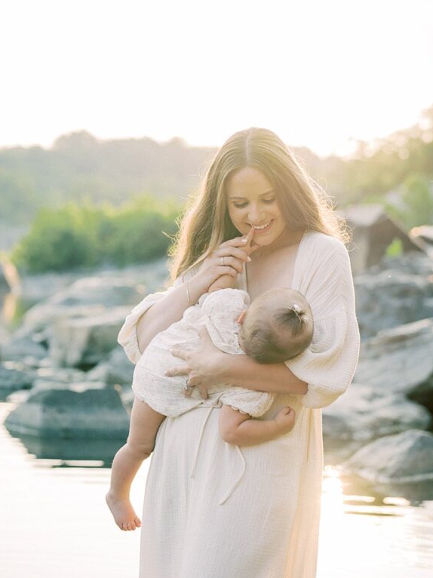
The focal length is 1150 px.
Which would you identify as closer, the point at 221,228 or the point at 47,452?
the point at 221,228

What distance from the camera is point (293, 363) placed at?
2.86 meters

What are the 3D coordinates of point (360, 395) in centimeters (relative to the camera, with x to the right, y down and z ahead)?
(128, 95, 1022)

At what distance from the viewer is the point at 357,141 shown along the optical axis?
7618cm

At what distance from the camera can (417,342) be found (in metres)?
11.0

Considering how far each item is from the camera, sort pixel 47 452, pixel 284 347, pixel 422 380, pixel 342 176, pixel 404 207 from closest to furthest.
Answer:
pixel 284 347, pixel 47 452, pixel 422 380, pixel 404 207, pixel 342 176

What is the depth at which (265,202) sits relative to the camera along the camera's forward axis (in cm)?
309

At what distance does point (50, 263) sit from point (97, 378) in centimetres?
5089

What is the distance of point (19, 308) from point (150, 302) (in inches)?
1189

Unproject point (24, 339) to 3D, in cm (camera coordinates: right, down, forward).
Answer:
(-285, 75, 1703)

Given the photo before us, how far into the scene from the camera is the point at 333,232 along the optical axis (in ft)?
10.4

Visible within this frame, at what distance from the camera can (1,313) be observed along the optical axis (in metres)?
29.7

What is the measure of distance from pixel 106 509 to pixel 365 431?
368 centimetres

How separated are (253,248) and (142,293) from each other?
20.1 metres

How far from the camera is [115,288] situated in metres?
22.9

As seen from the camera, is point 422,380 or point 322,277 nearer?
point 322,277

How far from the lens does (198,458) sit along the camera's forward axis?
116 inches

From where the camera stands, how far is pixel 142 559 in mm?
3061

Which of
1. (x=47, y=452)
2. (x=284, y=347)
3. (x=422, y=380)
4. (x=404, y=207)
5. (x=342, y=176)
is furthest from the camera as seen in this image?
(x=342, y=176)

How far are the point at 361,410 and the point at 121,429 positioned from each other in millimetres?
2097

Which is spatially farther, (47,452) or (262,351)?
(47,452)

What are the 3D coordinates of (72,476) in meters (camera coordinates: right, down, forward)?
(-0.91, 1.19, 7.26)

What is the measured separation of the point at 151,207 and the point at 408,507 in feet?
206
